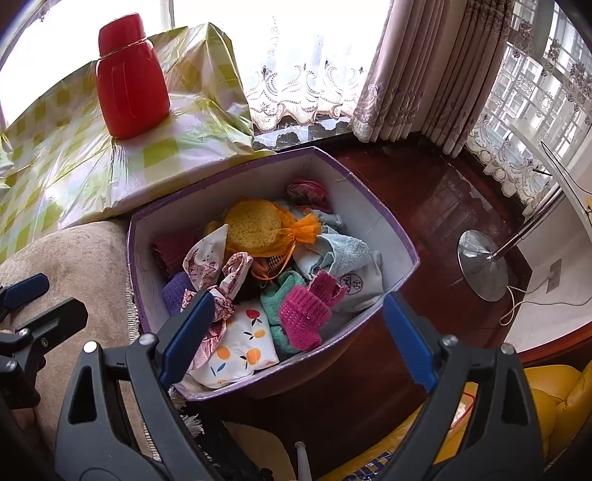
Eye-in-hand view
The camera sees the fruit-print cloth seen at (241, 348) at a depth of 22.0 cm.
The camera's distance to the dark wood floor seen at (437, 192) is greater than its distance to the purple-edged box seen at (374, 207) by 92.1 cm.
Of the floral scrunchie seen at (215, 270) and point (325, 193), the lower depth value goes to the floral scrunchie seen at (215, 270).
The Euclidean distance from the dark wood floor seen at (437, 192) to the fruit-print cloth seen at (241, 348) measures 141.5 cm.
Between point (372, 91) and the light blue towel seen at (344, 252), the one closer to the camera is the light blue towel seen at (344, 252).
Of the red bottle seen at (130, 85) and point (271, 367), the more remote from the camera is the red bottle seen at (130, 85).
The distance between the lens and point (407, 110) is 108.9 cm.
